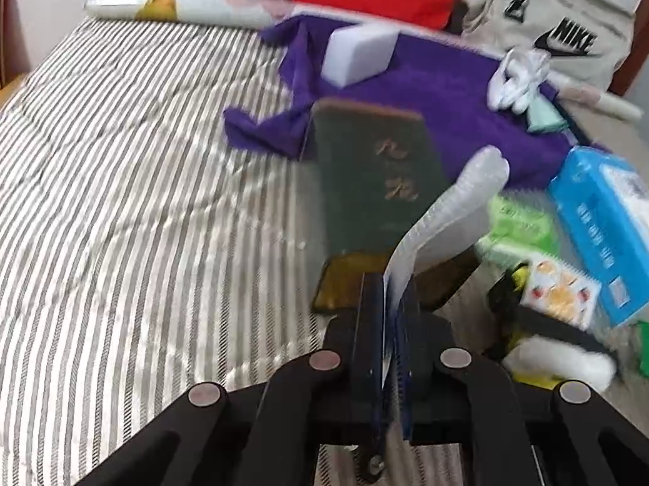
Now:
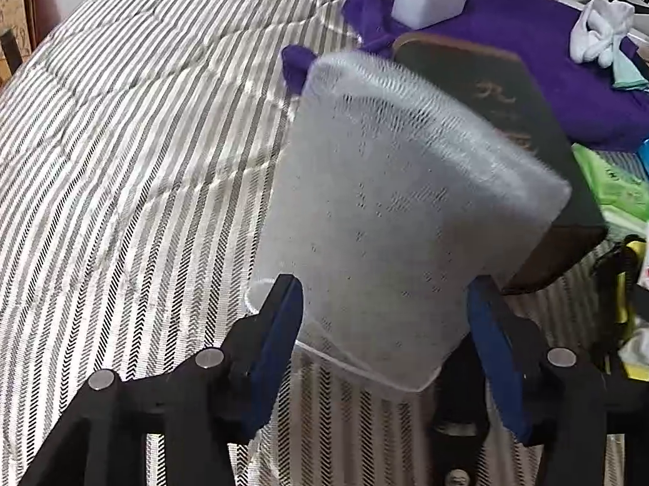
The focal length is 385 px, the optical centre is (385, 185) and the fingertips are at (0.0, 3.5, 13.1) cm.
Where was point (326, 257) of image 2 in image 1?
[255, 283]
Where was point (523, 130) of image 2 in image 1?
[409, 179]
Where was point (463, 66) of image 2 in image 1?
[366, 127]
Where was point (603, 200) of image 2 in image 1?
[497, 233]
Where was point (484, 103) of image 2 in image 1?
[378, 158]
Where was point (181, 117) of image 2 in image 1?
[140, 165]
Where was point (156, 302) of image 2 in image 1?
[122, 316]
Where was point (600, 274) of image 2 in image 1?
[491, 296]
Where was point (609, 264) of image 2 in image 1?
[499, 288]
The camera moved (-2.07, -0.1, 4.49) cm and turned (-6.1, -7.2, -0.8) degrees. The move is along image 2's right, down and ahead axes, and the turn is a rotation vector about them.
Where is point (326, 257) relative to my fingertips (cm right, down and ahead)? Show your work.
Same point in image 1: (255, 283)
Lens distortion: too large to triangulate
Depth by eye ≈ 12.2 cm
Right of the camera = (x - centre x) · depth / focal length = (326 - 385) · 12.2 / 385 = -1.9 cm
Down from the camera = (y - centre y) · depth / focal length = (257 - 185) · 12.2 / 385 = 2.3 cm
Offset = (right, down, depth) - fingertips = (-1.9, 2.3, 12.2) - (0.0, 3.5, 13.1) = (-1.9, -1.2, -0.9) cm
If I closed now, would that point be between the fingertips? maybe
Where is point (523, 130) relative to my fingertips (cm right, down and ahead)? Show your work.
Same point in image 1: (409, 179)
Lens distortion: too large to triangulate
Depth by eye ≈ 15.6 cm
Right of the camera ≈ 5.9 cm
Down from the camera ≈ -2.4 cm
Offset = (right, down, depth) - fingertips = (5.9, -2.4, 15.6) - (0.0, 3.5, 13.1) = (5.9, -5.9, 2.5) cm
If I closed now, would that point be between the fingertips? no
